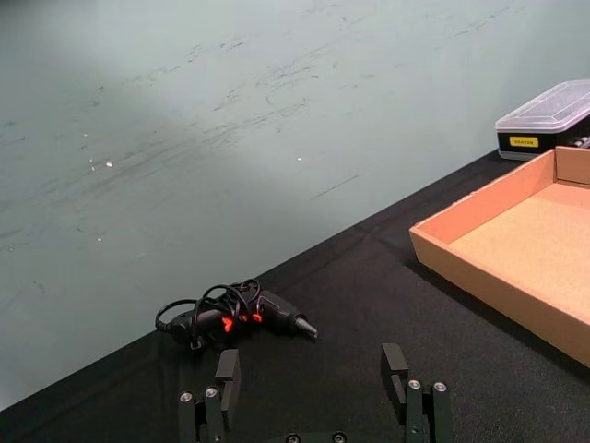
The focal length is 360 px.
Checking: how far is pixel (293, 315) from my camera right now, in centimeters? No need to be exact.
34 cm.
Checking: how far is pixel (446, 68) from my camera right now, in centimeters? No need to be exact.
76 cm.
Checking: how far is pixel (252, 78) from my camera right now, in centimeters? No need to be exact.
65 cm.
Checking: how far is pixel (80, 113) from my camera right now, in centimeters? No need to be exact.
58 cm.
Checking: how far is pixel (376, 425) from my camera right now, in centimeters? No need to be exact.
24 cm.
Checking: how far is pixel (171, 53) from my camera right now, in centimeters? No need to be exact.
60 cm.
